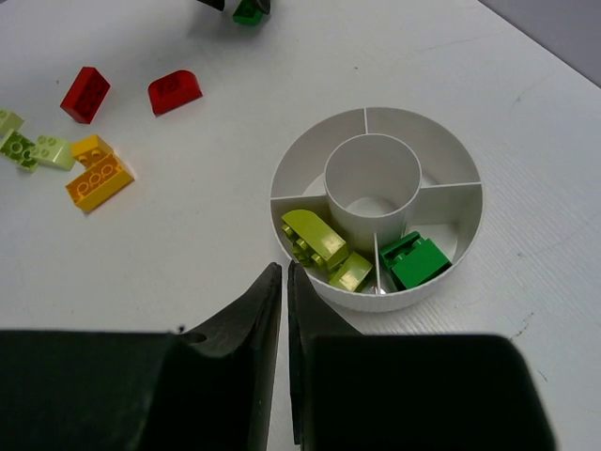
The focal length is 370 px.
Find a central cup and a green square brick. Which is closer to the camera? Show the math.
Central cup: at (372, 178), depth ≈ 29.0 cm
Green square brick: at (51, 150), depth ≈ 43.1 cm
Comparison: 29.0 < 43.1
Closer: central cup
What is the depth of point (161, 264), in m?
0.37
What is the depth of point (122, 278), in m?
0.37
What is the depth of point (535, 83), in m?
0.37
